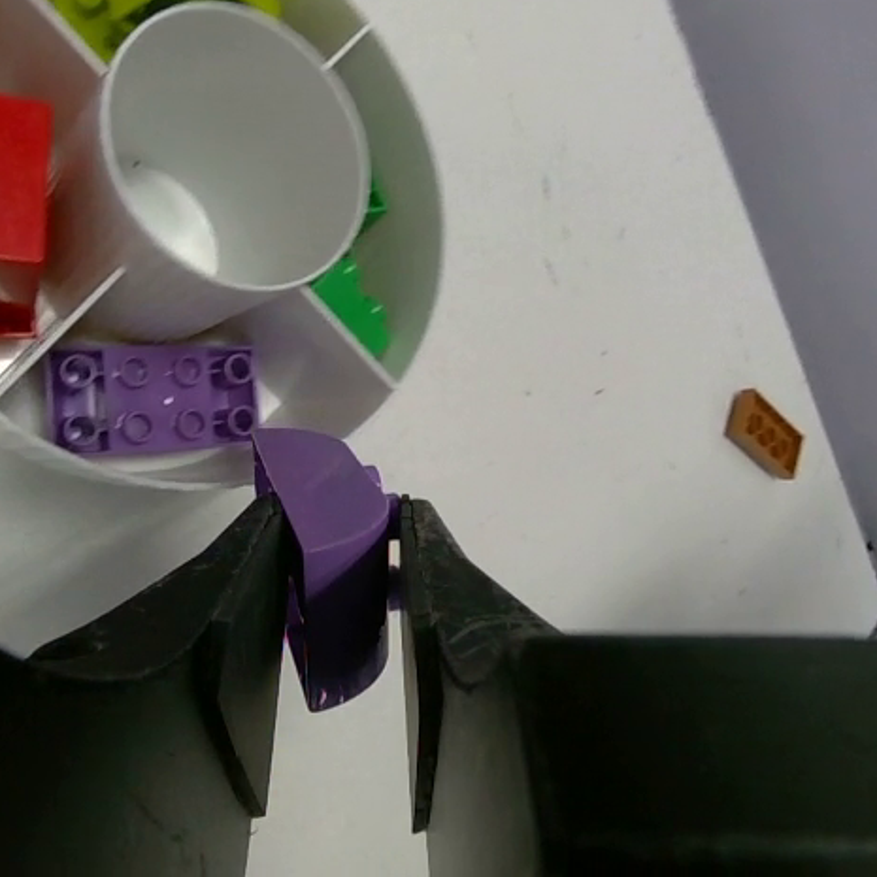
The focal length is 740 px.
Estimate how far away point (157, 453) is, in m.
0.215
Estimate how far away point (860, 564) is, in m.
0.541
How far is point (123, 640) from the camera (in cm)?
7.7
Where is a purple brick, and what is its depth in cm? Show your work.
Pixel: (119, 400)
Opposite edges: (48, 399), (255, 399)
Size in pixels = 255 - 48 = 207 px
Actual size ≈ 5.8 cm
Depth = focal length × actual size / size in pixels = 740 × 5.8 / 207 = 20.7 cm
